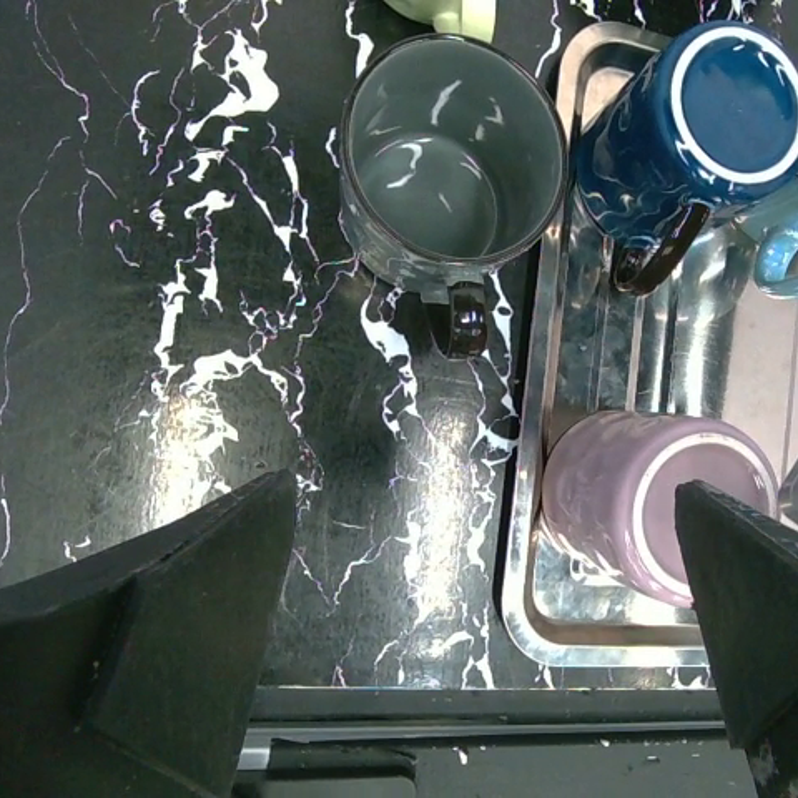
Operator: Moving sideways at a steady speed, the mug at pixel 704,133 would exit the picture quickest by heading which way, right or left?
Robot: right
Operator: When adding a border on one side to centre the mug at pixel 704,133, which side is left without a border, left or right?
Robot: left
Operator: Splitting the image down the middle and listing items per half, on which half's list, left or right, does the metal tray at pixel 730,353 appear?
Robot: right
